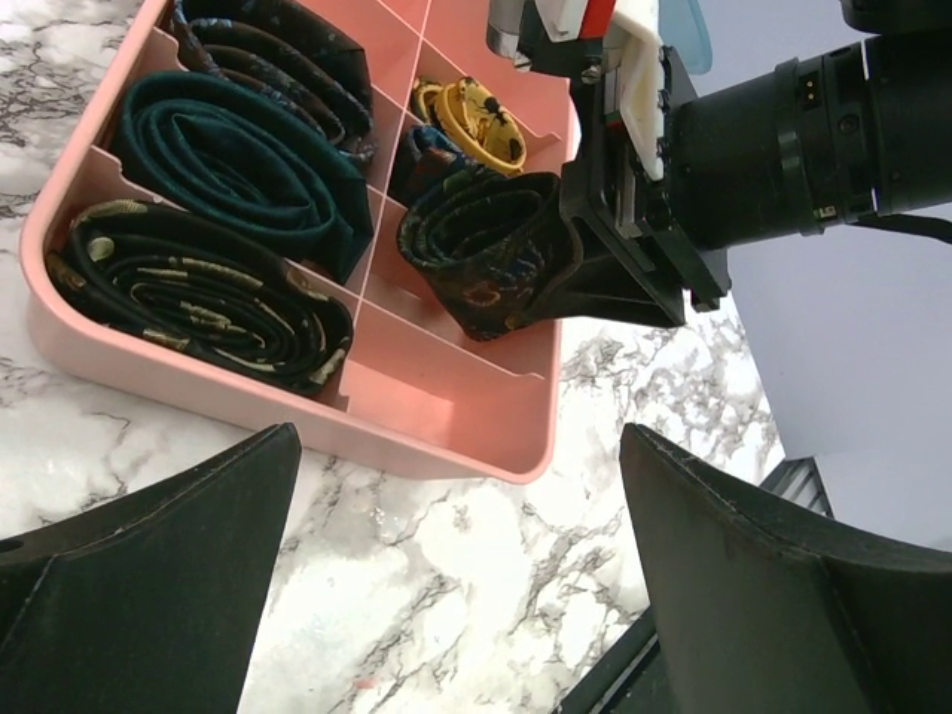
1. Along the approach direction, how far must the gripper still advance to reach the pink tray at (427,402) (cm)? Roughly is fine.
13 centimetres.
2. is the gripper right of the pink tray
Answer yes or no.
Yes.
